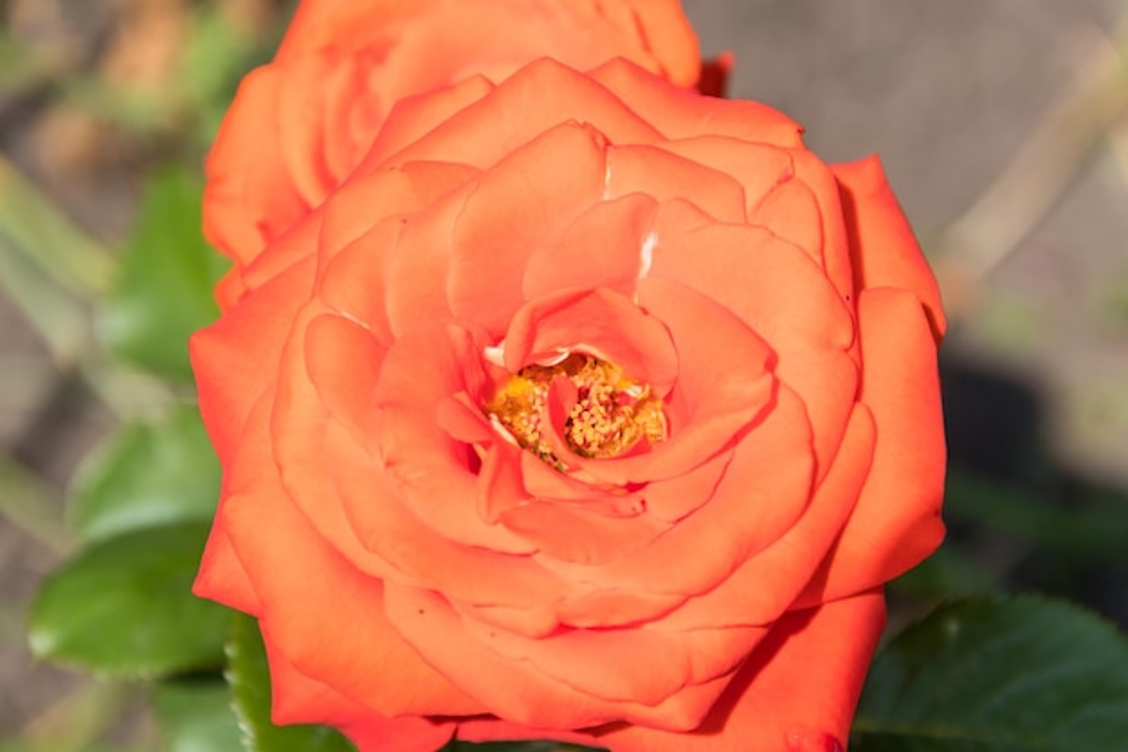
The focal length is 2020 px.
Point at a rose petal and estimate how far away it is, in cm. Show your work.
Position in the image: (523, 678)
Endpoints: (390, 617), (692, 725)
Span in the image = √((692 − 390)² + (725 − 617)²) = 321 px
Actual span ≈ 3.3 cm
Distance from the camera = focal length × actual span / span in the image = 2020 × 3.3 / 321 = 20.8 cm
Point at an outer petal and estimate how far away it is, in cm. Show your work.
Position in the image: (896, 451)
Endpoints: (874, 585), (910, 293)
Span in the image = √((910 − 874)² + (585 − 293)²) = 294 px
Actual span ≈ 3.1 cm
Distance from the camera = focal length × actual span / span in the image = 2020 × 3.1 / 294 = 21.3 cm
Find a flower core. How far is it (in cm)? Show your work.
Position in the image: (590, 415)
Endpoints: (487, 404), (664, 415)
Span in the image = √((664 − 487)² + (415 − 404)²) = 177 px
Actual span ≈ 2.1 cm
Distance from the camera = focal length × actual span / span in the image = 2020 × 2.1 / 177 = 24.0 cm
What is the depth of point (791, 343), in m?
0.210
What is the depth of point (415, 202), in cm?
21.5
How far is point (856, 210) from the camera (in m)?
0.226
